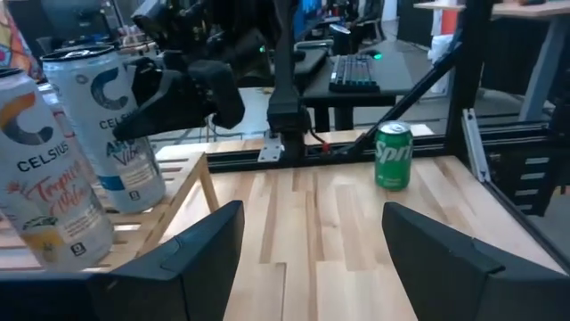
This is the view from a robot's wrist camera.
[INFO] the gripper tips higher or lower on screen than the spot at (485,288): higher
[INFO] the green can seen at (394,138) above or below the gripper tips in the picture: above
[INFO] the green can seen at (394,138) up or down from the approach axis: down
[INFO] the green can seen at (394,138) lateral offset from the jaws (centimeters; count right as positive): +18
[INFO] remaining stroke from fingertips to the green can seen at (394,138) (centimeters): 39
